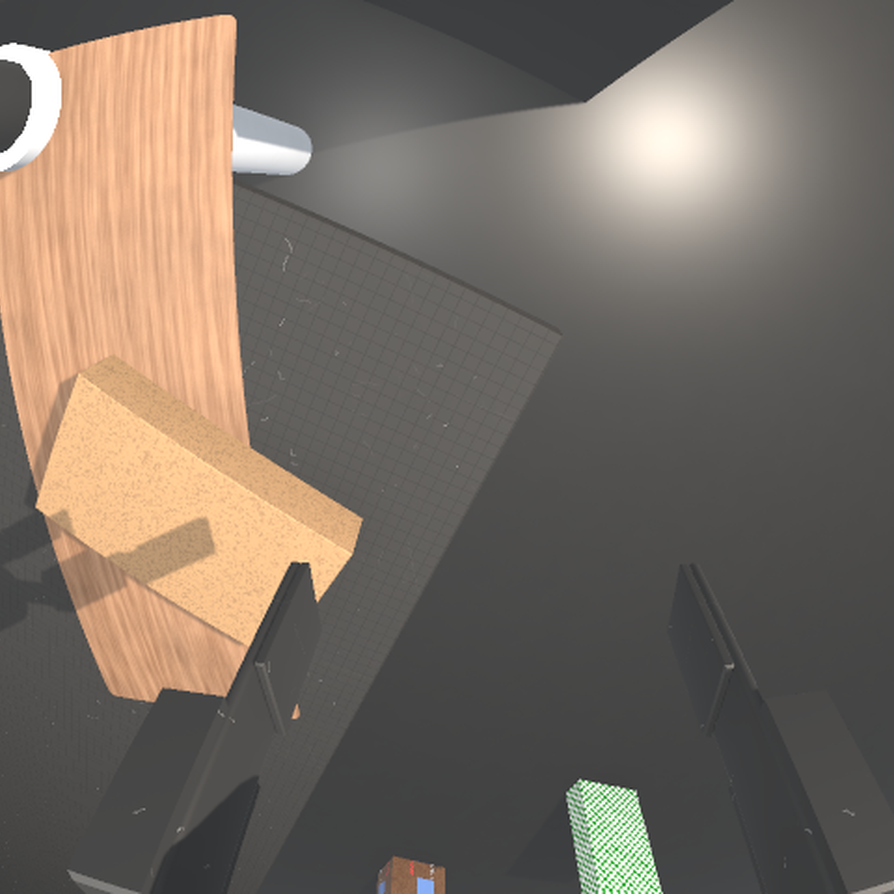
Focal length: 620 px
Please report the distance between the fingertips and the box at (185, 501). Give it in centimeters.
28.9 centimeters.
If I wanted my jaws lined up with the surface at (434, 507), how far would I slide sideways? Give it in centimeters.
Left by 4.3 centimeters.
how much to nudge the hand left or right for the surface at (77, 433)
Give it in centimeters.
Left by 27.1 centimeters.
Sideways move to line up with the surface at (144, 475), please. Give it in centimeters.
Left by 22.5 centimeters.
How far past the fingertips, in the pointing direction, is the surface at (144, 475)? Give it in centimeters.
19.4 centimeters.
